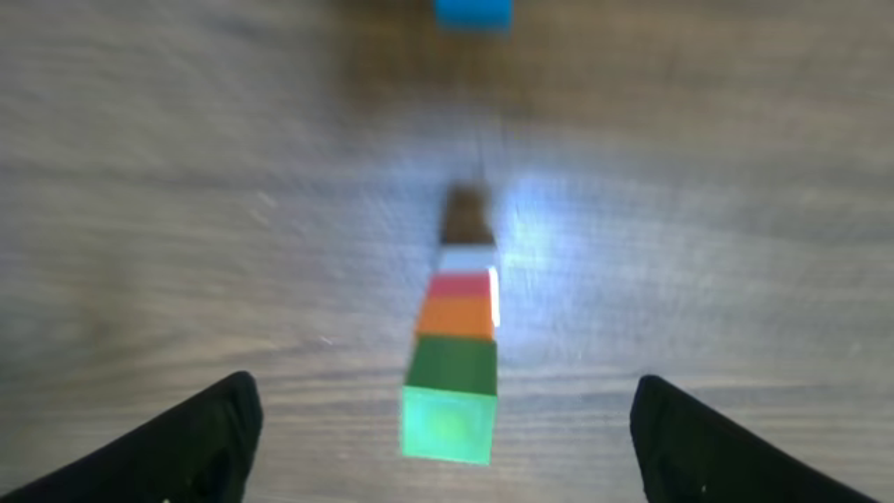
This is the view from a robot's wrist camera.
I want to know how far the green cube at (x=450, y=421) is from the camera. Reply in plain English.

The green cube at (x=450, y=421) appears at a camera distance of 12.9 centimeters.

Tell me the sideways distance I'd have to cover to line up with the green cube at (x=450, y=421). Reply in plain English.

With respect to the gripper tips, the lateral displacement of the green cube at (x=450, y=421) is 0.1 centimeters right.

